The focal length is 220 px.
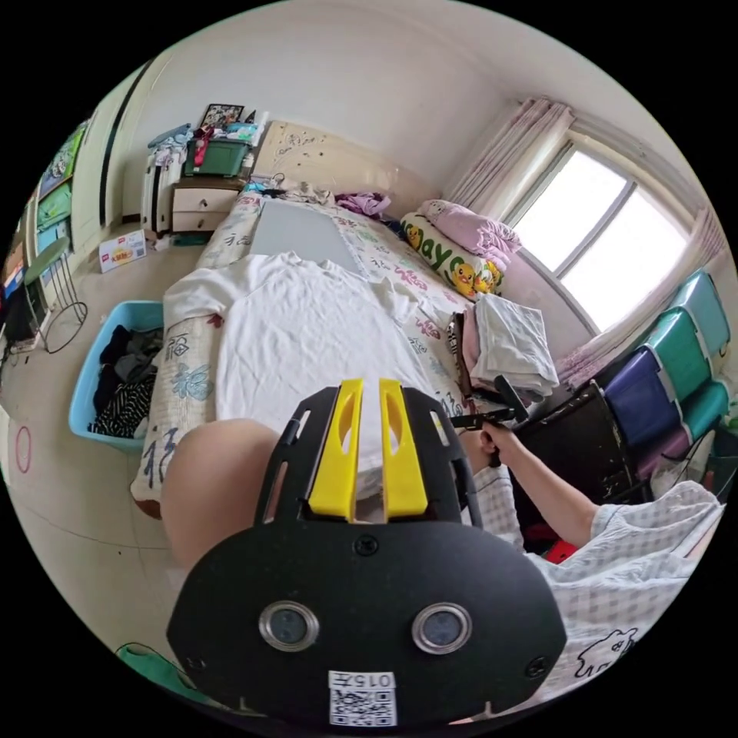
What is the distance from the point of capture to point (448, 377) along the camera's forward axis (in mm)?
618

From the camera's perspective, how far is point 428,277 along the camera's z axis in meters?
1.104

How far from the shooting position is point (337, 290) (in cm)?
59.1

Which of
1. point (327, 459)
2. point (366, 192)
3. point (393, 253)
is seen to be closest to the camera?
point (327, 459)

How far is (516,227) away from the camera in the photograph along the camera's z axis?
52.10 inches

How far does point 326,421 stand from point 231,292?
48.2 centimetres

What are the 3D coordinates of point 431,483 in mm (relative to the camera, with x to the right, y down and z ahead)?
(20, 36, 66)

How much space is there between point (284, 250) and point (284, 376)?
20.12 inches

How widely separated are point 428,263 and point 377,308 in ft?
2.975

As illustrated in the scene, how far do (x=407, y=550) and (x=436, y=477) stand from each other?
0.029 metres

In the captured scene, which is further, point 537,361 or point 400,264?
point 400,264

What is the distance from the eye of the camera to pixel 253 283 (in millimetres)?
455

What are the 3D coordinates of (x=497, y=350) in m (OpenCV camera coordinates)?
(0.377, -0.080, 0.577)

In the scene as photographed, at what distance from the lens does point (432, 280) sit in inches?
43.87

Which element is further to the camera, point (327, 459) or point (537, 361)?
point (537, 361)

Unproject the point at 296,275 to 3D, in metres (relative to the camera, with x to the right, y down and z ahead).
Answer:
(-0.211, -0.284, 0.547)

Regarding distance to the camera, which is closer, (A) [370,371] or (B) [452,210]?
(A) [370,371]

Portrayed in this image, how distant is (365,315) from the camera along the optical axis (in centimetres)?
57.7

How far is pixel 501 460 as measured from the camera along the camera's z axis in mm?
390

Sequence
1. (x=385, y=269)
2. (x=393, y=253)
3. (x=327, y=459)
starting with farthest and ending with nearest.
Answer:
(x=393, y=253) > (x=385, y=269) > (x=327, y=459)

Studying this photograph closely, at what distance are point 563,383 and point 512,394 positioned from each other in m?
1.009

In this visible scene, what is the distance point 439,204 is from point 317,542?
1701mm

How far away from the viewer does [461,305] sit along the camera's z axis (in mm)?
1099
